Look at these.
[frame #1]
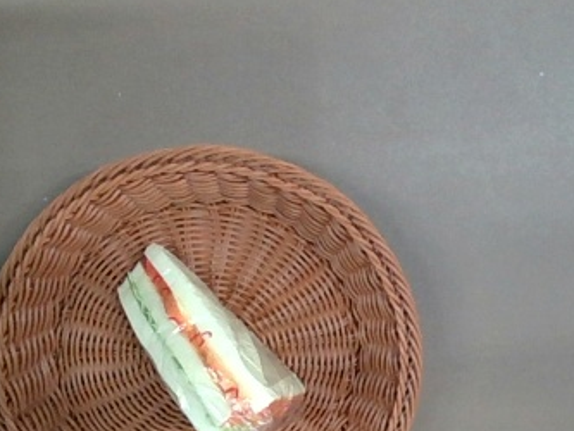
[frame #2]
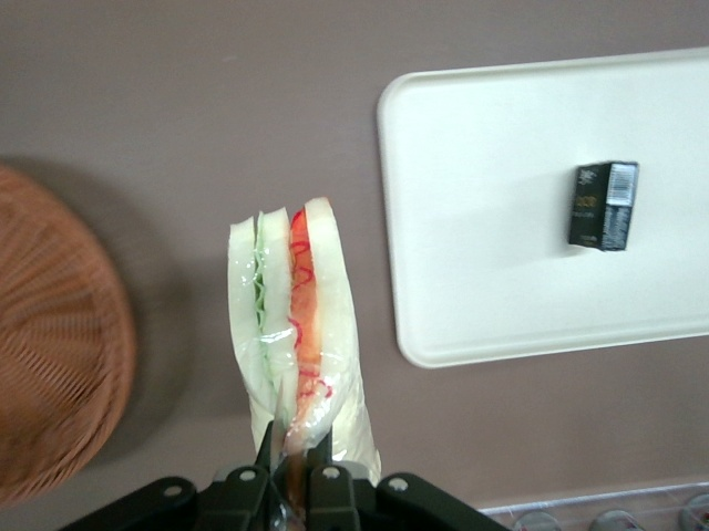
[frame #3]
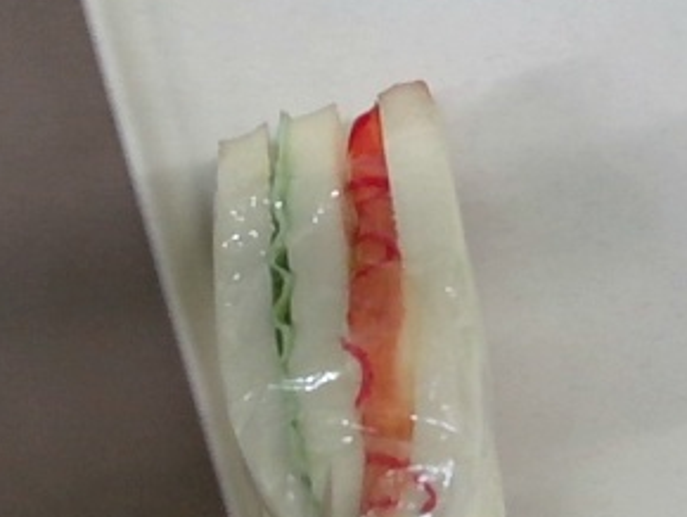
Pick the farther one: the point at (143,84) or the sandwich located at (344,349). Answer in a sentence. My answer is the point at (143,84).
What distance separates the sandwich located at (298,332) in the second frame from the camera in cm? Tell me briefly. 15.1 centimeters, roughly.
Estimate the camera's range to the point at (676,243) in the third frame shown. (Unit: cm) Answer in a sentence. It's roughly 22.6 centimeters from the lens.
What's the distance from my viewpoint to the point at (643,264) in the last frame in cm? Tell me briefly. Approximately 22.9 centimeters.
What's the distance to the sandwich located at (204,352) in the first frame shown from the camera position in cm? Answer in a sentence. I'd estimate 39.6 centimeters.
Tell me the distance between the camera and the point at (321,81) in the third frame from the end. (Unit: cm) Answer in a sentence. It's 49.0 centimeters away.
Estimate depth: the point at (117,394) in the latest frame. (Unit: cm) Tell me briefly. Somewhere near 25.6 centimeters.
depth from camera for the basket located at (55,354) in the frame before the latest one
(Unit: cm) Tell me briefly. Looks like 38.0 centimeters.
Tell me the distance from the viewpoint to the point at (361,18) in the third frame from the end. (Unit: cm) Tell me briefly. Estimated at 48.9 centimeters.
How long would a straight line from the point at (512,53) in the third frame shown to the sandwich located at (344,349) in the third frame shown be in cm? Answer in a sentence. They're about 10.2 centimeters apart.
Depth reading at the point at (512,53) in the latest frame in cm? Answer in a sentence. The point at (512,53) in the latest frame sits about 22.2 centimeters away.
